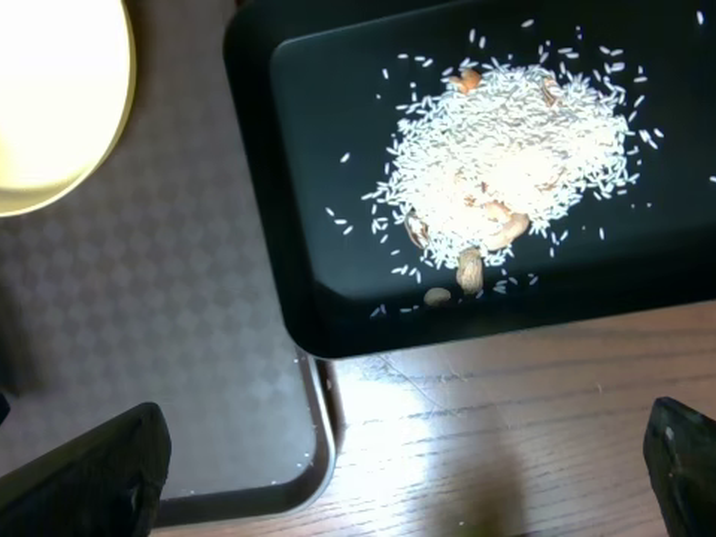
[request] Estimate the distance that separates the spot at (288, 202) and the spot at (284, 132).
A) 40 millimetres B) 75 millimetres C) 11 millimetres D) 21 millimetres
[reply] A)
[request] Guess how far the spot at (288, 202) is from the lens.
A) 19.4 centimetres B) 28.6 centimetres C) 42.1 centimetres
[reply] B)
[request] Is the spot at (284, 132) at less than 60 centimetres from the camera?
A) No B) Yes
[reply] B)
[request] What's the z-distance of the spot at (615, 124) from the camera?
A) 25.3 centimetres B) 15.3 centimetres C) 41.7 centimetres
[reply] A)
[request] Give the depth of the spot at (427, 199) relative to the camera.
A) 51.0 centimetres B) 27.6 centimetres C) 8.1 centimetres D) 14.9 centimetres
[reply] B)
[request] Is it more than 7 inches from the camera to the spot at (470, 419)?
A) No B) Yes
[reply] B)
